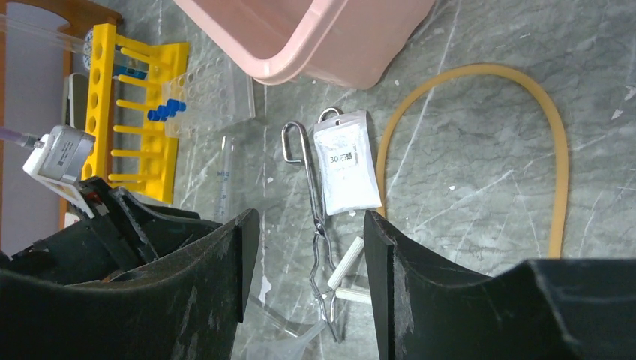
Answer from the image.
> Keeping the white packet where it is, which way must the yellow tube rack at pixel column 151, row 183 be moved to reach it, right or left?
right
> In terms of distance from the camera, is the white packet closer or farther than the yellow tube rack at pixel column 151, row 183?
closer
